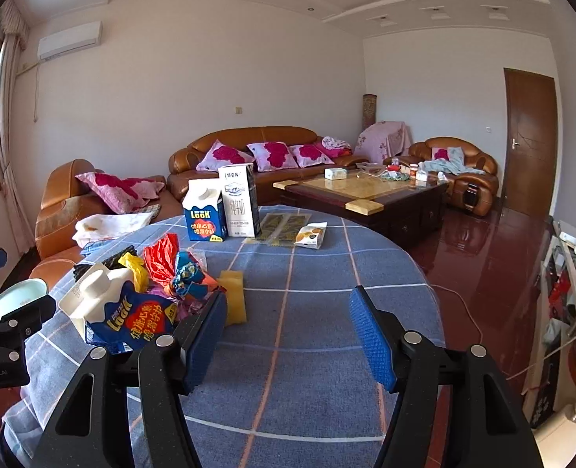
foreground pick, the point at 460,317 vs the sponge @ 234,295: The sponge @ 234,295
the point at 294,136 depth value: 293cm
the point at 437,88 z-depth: 279cm
